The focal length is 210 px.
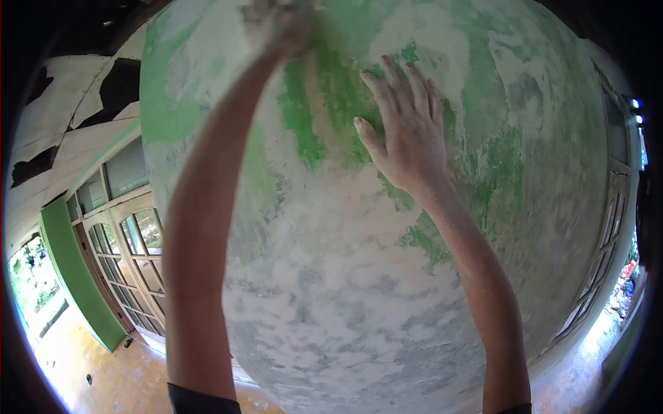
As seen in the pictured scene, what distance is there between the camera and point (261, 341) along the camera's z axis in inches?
16.32

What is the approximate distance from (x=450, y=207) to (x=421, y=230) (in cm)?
8.3

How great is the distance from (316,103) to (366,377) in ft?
2.05

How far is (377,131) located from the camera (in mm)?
250

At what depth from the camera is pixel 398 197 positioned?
28.0 cm

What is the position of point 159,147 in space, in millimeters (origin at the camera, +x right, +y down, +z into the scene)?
(-298, -123, 268)

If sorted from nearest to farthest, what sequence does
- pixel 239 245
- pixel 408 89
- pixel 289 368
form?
1. pixel 408 89
2. pixel 239 245
3. pixel 289 368

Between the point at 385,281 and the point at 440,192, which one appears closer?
the point at 440,192

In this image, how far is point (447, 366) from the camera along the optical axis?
1.424 feet

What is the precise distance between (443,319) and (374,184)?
0.32 m

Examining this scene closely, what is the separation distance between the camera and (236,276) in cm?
34.5

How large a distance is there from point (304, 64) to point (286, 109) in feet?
0.23

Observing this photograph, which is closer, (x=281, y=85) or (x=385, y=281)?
(x=281, y=85)

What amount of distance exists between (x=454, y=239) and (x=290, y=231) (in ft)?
0.73

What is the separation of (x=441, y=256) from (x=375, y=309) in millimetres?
150

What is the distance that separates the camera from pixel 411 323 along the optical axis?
0.36 m

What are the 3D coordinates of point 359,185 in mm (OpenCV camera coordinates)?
(40, -42, 276)

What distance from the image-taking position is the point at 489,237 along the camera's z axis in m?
0.29

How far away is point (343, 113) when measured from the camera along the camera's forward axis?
0.803 ft

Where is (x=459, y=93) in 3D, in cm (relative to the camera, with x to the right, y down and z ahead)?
(18.2, -17.4, 21.8)

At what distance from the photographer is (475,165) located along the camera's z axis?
25.3 centimetres

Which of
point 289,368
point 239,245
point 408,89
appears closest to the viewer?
point 408,89
